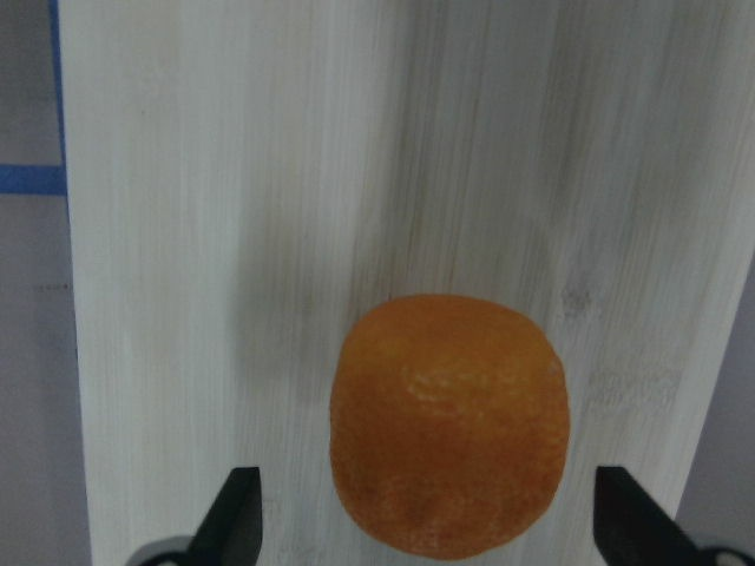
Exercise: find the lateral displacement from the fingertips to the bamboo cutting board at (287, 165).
43 millimeters left

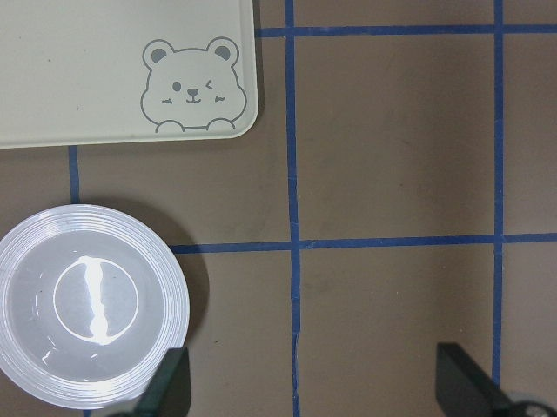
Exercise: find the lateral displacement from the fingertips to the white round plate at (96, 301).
221 millimeters left

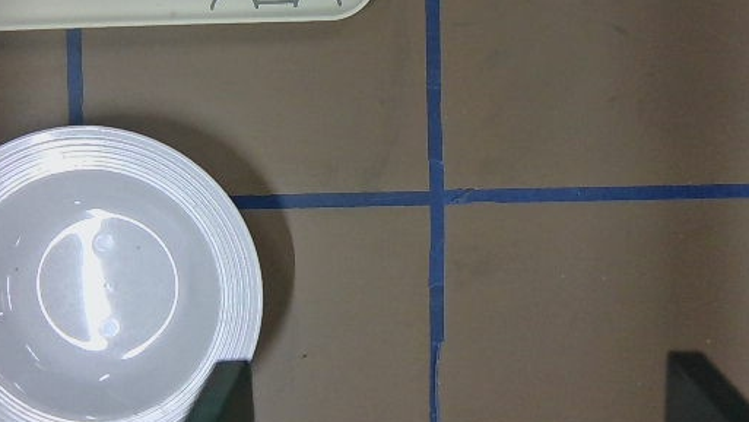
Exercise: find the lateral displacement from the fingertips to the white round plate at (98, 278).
222 millimeters left

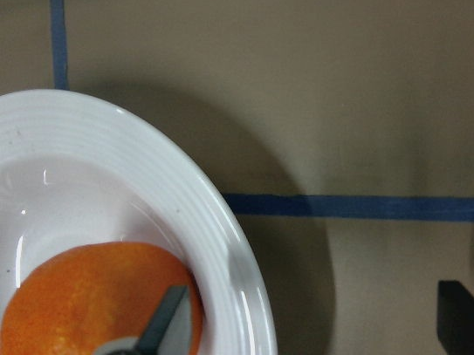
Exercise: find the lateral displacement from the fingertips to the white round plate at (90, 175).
102 millimeters left

